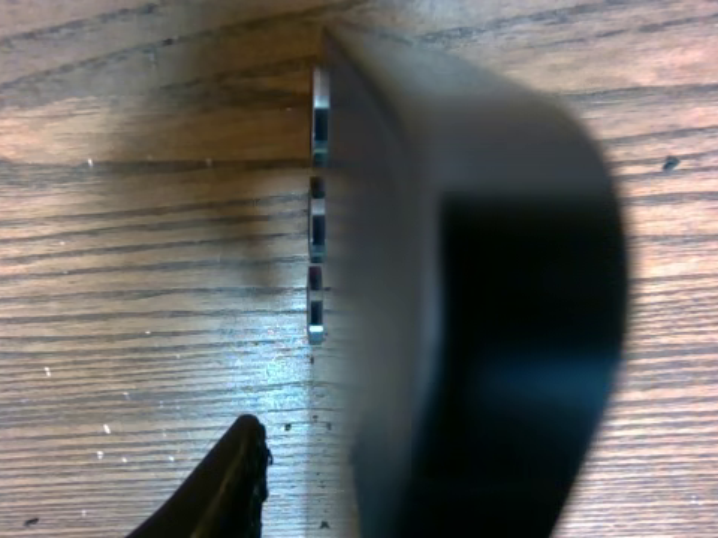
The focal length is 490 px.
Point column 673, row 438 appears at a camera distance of 140 mm.
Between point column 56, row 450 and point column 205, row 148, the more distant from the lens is point column 56, row 450.
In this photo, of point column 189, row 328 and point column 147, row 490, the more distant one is point column 147, row 490.
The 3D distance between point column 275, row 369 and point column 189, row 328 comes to 24 mm.
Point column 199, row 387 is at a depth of 123 mm.
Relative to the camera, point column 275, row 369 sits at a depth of 122 mm.
